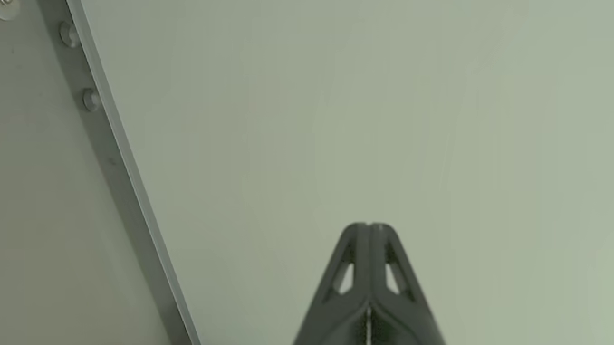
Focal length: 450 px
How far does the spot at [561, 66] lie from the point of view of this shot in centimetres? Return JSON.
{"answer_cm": 54.2}

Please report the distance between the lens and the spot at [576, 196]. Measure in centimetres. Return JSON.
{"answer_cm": 61.0}

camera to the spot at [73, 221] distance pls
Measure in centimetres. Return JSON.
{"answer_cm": 71.3}

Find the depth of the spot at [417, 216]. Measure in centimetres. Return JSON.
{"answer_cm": 68.4}

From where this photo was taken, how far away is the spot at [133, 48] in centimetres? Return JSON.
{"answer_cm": 65.1}

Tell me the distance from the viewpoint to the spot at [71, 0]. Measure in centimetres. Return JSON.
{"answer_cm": 64.0}

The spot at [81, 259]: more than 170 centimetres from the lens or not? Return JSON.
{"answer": false}

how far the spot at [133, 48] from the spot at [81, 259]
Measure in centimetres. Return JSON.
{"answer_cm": 33.8}

